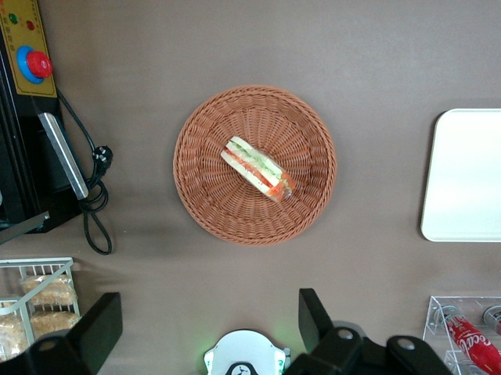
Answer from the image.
| farther target (the sandwich located at (257, 168), the basket located at (201, 209)) | The basket |
| distance the basket located at (201, 209) to the sandwich located at (257, 168) | 151 millimetres |
| the basket located at (201, 209) width across | 294 millimetres |
